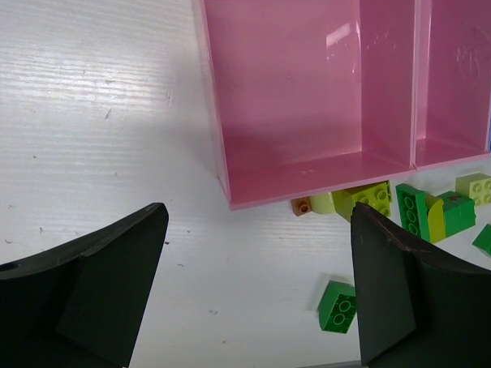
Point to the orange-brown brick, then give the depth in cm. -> 302,208, 30.8 cm
